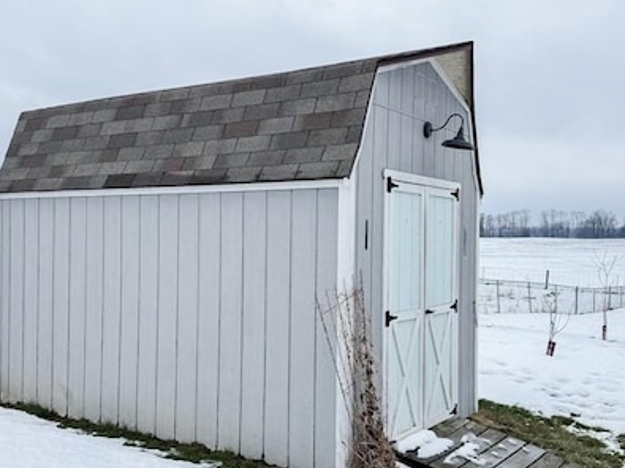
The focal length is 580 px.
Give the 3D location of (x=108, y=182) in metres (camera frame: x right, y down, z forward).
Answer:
(-1.71, -0.43, 4.81)

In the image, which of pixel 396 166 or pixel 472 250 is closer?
pixel 396 166

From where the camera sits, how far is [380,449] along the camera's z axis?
3562 mm

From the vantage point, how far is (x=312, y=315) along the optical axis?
12.7ft

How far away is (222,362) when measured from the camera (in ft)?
13.9

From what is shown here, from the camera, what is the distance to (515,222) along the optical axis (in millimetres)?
50679

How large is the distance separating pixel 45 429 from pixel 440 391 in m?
3.28

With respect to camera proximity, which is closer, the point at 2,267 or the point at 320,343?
the point at 320,343

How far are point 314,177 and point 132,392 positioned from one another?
2385 millimetres

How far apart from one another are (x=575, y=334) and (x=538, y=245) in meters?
43.2

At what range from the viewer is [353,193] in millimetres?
3897

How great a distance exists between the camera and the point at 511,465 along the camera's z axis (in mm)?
4338

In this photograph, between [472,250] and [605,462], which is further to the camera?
[472,250]

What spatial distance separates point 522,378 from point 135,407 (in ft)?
15.5

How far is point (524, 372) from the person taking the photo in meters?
7.42

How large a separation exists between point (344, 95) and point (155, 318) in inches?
88.6

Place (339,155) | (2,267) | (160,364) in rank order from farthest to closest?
(2,267)
(160,364)
(339,155)

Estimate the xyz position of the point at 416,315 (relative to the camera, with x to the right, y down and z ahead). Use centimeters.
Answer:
(84, 66, 475)

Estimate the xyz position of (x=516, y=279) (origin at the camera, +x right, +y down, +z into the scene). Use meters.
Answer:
(9.84, 2.18, 28.51)

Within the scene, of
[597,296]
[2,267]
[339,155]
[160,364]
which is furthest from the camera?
[597,296]

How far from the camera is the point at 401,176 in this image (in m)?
4.52

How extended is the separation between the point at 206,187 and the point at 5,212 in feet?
8.14

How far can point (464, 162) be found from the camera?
18.3 feet
